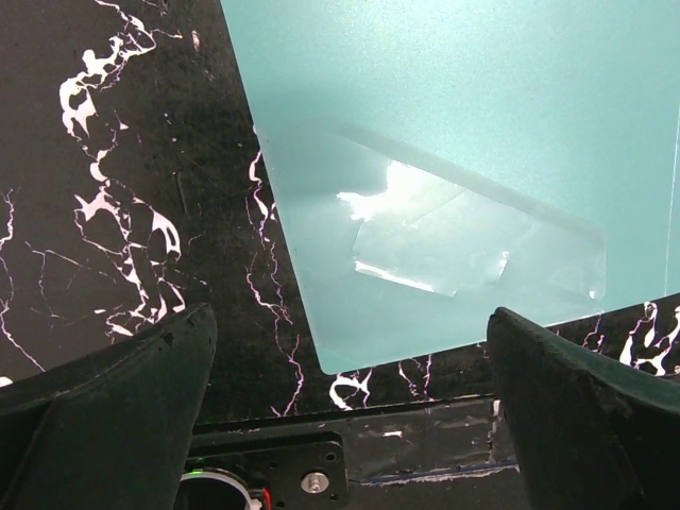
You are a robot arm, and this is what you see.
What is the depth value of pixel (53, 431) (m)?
0.072 meters or so.
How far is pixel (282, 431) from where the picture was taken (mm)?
Roughly 318 millimeters from the viewpoint.
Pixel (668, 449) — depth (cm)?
6.2 centimeters.
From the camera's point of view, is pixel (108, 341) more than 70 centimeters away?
No.
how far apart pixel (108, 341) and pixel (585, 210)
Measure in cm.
That's roughly 29.7 centimeters.
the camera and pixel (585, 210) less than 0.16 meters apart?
No.
